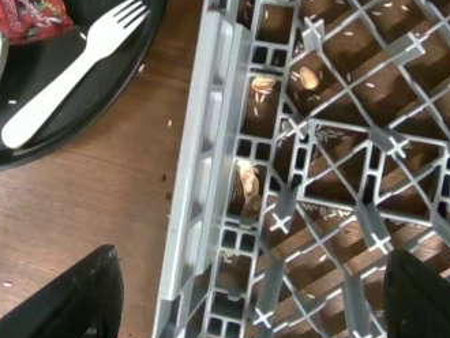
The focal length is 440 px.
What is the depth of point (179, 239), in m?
0.241
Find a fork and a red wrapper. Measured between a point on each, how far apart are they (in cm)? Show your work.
Fork: at (111, 29), depth ≈ 33.8 cm
Red wrapper: at (23, 4), depth ≈ 33.5 cm
Gap across the image ≈ 6.8 cm
Depth gap = 33.8 - 33.5 = 0.3 cm
Total distance = √(gap across the image² + depth gap²) = √(6.8² + 0.3²) = 6.8 cm
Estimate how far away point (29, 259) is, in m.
0.368
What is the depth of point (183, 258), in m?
0.250
